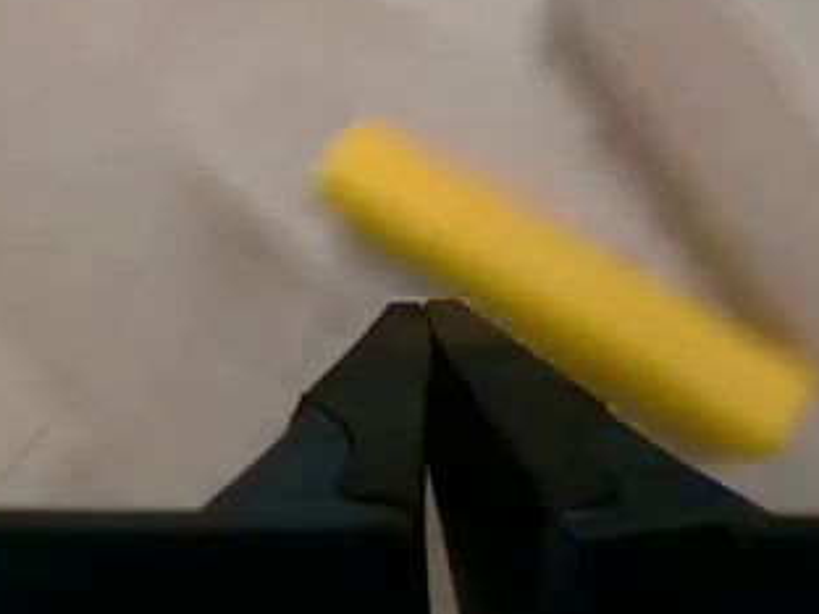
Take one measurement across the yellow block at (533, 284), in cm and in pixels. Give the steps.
True size ≈ 8.2 cm
Edges: (322, 166), (794, 429)
Apparent size = √((794 − 322)² + (429 − 166)²) = 540 px
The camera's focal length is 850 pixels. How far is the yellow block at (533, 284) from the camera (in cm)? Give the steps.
Distance = focal length × true size / apparent size = 850 × 8.2 / 540 = 12.9 cm
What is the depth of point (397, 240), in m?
0.14
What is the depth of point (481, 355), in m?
0.09
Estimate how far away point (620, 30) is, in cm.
14.2
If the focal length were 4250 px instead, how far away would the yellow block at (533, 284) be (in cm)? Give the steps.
Distance = focal length × true size / apparent size = 4250 × 8.2 / 540 = 64.5 cm
